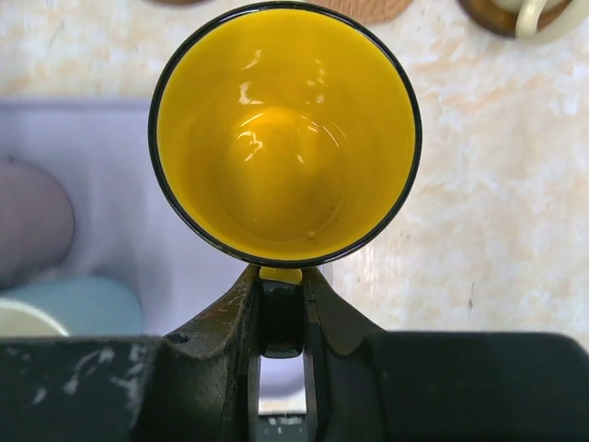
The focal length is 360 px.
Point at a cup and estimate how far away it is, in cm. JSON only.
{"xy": [285, 123], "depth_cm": 14.7}
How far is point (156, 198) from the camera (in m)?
0.26
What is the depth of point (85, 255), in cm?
26.4
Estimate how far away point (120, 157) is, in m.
0.26
